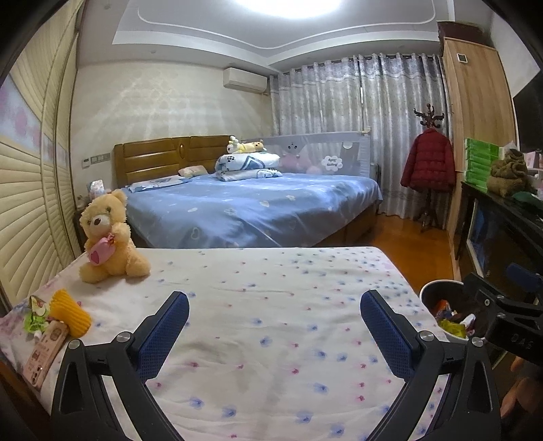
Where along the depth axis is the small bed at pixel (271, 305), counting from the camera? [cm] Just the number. 32.9
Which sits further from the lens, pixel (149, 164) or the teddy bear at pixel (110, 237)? pixel (149, 164)
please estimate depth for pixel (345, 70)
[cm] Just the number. 212.4
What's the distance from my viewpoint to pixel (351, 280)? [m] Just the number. 0.377
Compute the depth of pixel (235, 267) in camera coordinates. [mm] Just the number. 445
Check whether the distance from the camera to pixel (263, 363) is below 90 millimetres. Nope.
